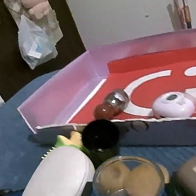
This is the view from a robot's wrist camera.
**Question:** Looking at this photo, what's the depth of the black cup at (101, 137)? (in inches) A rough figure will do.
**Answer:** ~8 in

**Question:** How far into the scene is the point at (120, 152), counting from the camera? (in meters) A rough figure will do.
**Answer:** ~0.21 m

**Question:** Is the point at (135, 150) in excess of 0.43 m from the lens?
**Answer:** No

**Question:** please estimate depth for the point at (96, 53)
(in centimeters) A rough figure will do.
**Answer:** ~43 cm

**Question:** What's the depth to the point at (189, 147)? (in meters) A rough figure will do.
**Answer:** ~0.18 m

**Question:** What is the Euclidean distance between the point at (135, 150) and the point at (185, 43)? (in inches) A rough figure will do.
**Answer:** ~9 in

